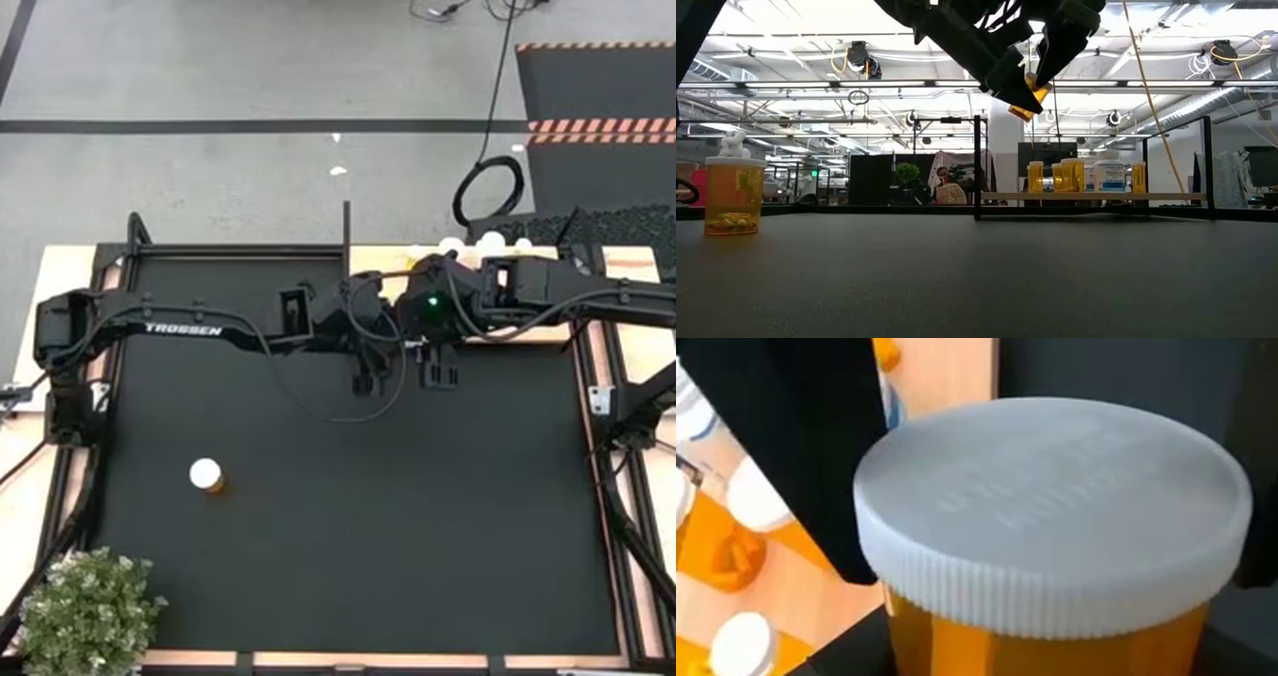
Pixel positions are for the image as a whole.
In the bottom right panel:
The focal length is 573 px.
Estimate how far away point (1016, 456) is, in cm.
6.4
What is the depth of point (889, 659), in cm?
7.7
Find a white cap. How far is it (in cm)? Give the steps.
Pixel: (1053, 511)
Edge pixels: (858, 518), (1249, 518)
Size in pixels = 1249 - 858 = 391 px
True size: about 3.8 cm
Distance from the camera = focal length * true size / size in pixels = 573 * 3.8 / 391 = 5.6 cm
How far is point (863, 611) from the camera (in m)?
0.272
